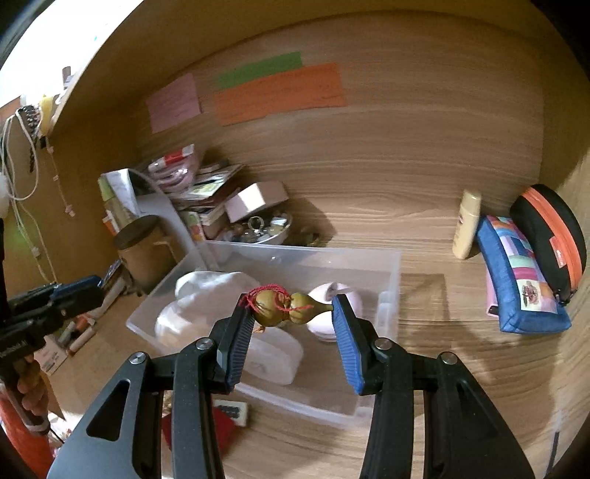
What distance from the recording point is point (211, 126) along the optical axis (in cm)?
33.7

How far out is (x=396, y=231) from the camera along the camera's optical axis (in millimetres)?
334

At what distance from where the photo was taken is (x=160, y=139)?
384mm

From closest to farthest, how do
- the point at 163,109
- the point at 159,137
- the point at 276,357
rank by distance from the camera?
the point at 276,357 < the point at 163,109 < the point at 159,137

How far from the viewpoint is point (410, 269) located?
0.28 metres

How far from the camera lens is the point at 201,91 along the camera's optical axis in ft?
0.98

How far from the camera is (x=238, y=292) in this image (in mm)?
211

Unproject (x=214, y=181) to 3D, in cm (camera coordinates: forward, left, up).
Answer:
(31.9, 11.5, 9.6)

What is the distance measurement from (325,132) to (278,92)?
0.09m

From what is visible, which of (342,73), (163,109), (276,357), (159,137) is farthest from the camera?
(159,137)

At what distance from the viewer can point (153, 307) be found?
226 mm

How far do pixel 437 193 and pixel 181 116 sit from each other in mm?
452

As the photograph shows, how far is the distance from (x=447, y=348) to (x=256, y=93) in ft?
1.33

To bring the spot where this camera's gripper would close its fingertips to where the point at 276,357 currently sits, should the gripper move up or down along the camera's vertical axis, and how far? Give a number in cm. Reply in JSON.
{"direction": "down", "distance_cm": 5.2}

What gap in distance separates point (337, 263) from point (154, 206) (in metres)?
0.29

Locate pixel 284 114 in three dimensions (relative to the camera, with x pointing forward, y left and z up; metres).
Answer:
(0.290, 0.010, 0.189)

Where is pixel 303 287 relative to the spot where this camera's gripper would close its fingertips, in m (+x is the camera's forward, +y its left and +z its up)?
(0.154, -0.014, -0.017)

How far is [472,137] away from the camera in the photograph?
0.21 meters

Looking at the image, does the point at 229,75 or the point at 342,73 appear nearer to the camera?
the point at 342,73

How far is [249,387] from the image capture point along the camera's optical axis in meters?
0.13

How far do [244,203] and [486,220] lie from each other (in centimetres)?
35.0

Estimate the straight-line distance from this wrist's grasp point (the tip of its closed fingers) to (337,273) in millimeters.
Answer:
127

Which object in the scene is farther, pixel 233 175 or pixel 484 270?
pixel 233 175

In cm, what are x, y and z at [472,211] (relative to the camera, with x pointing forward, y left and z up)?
(22.1, -23.2, 4.3)

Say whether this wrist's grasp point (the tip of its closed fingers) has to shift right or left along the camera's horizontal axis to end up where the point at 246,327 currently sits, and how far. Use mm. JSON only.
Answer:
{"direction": "left", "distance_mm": 21}

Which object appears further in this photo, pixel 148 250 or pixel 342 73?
pixel 148 250

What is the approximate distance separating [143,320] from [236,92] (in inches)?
13.47
